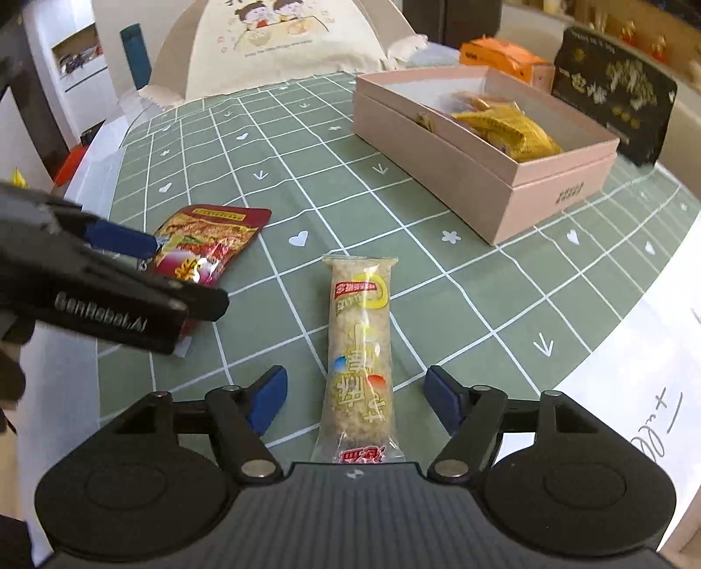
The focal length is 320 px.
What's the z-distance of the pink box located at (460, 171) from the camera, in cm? 21.2 cm.
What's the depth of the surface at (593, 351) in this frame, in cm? 16.6 cm.
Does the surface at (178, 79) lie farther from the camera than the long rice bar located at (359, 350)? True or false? True.
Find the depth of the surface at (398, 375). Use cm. 16.8 cm.
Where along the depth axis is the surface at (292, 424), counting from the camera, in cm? 15.4 cm.
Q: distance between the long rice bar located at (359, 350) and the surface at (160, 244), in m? 0.168 m.
